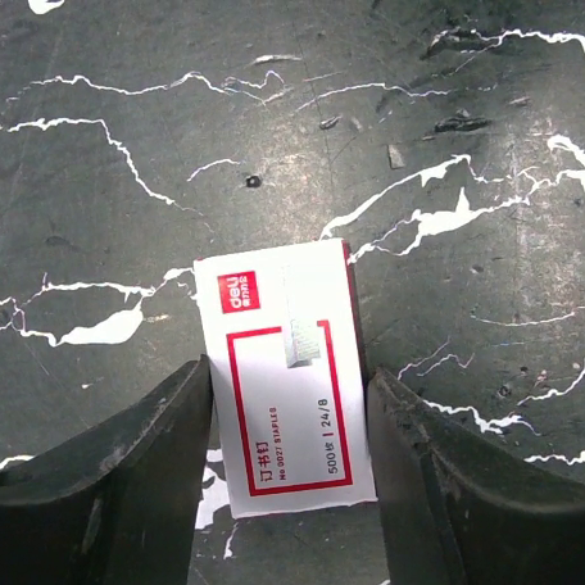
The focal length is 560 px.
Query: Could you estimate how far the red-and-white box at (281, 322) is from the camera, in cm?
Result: Maybe 14.0 cm.
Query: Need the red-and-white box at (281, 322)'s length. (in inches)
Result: It comes to about 2.6 in.
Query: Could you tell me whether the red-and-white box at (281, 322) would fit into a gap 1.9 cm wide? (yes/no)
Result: no
